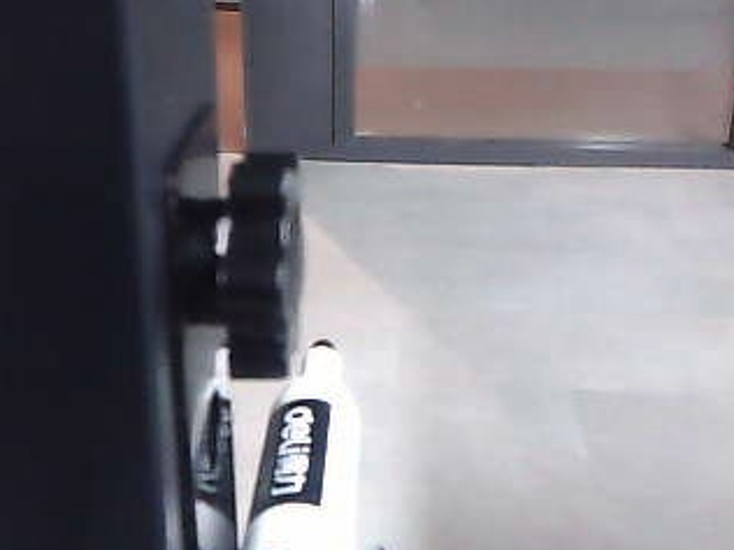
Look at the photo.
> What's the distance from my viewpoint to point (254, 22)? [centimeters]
252 cm from the camera.
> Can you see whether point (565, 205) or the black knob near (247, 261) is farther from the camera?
Point (565, 205) sits farther back.
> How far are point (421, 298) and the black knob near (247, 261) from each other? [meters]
Estimated: 1.93 m.
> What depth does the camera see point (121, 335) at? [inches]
Roughly 3 in.
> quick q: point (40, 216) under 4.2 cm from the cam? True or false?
false
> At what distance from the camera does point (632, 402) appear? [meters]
Depth: 1.70 m.
